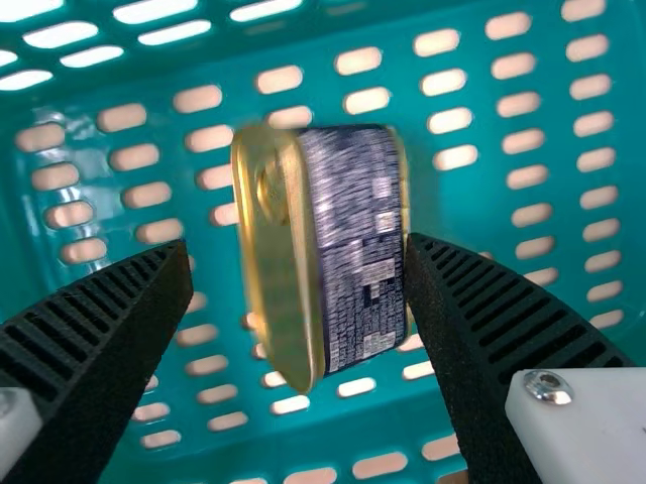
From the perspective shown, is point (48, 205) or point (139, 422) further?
point (139, 422)

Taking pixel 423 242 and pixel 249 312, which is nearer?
pixel 423 242

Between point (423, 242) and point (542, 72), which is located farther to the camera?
point (542, 72)

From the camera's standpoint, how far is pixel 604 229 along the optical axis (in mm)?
188

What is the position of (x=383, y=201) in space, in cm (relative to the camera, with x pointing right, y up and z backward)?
(2.0, 1.1, -12.9)

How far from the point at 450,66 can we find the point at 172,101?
0.118 meters

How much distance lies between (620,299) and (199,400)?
0.220m

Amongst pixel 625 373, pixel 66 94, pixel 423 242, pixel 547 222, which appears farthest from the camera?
pixel 547 222

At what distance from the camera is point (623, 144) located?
0.177 metres

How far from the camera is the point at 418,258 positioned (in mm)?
117

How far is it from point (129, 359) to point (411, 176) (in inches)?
5.17

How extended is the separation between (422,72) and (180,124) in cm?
10.5

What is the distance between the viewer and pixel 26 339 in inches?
3.21

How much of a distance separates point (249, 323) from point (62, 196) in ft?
0.330

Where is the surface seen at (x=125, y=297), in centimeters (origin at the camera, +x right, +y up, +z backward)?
(-4.9, -1.6, -9.8)

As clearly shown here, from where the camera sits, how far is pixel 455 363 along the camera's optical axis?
8.9cm

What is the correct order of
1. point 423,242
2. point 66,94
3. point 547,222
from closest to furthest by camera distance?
point 423,242, point 66,94, point 547,222

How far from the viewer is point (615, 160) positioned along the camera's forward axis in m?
0.179

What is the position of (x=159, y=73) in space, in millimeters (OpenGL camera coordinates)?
(-67, 67, -161)

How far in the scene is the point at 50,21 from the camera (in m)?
0.122

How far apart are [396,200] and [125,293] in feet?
0.277

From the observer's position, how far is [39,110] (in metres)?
0.162

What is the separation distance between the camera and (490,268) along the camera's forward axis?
0.348ft
